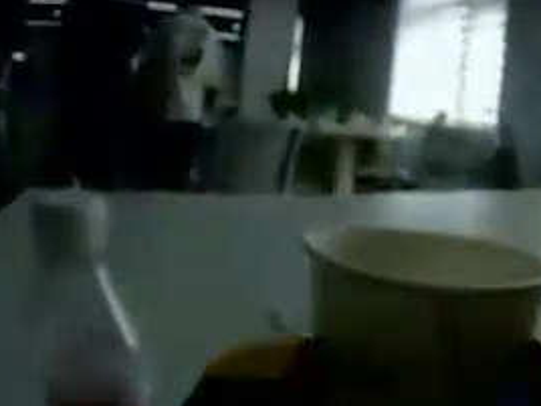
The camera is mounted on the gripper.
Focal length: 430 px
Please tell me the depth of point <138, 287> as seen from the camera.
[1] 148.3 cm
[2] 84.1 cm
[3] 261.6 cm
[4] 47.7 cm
4

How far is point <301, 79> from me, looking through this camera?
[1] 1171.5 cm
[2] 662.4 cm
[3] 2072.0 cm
2

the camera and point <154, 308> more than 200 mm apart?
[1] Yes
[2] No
1

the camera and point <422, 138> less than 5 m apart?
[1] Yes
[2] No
1

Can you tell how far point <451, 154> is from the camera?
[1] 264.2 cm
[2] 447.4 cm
1

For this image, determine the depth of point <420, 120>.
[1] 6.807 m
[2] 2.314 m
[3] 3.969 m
3

